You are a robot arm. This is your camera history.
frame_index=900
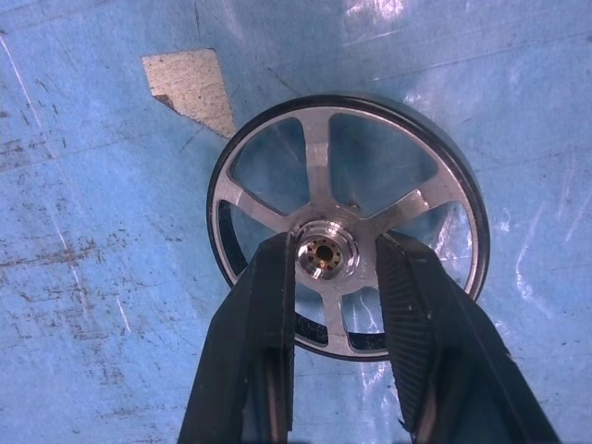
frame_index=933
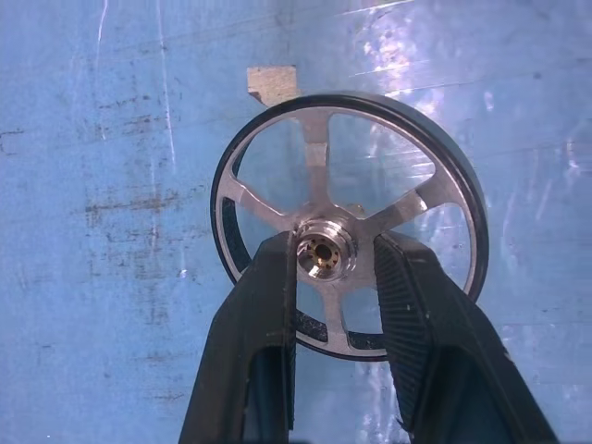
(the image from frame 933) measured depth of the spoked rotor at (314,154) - 9.9 centimetres
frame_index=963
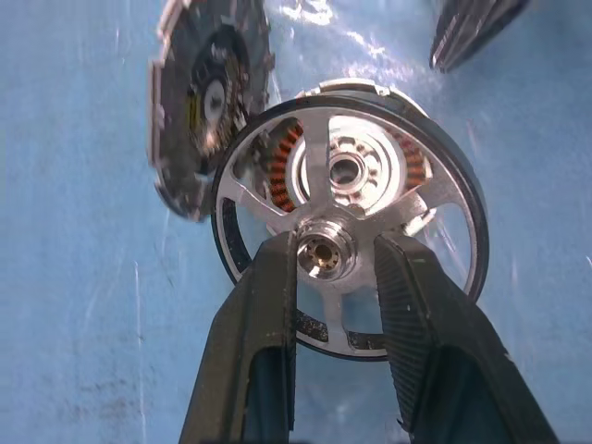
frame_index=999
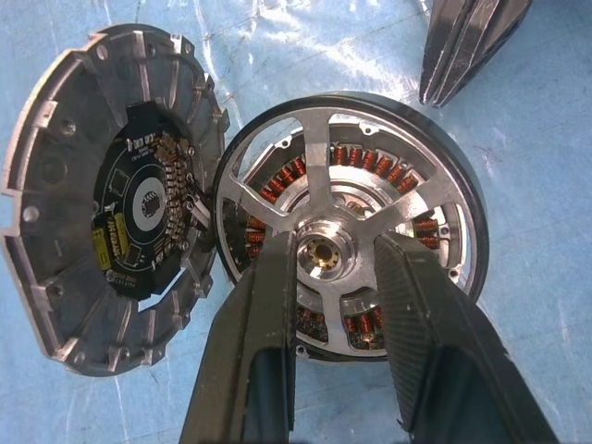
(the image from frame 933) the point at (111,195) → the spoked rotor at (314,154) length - 14.5 centimetres
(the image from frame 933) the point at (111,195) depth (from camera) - 19.8 centimetres
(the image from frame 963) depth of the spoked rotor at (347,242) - 10.2 centimetres
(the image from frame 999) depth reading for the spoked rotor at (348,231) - 10.5 centimetres
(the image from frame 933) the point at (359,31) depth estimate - 17.0 centimetres
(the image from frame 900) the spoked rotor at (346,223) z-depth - 10.2 centimetres
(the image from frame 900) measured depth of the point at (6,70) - 12.1 centimetres
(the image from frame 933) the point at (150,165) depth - 19.3 centimetres
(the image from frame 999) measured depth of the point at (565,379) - 15.1 centimetres
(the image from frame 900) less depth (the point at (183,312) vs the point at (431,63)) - the point at (431,63)
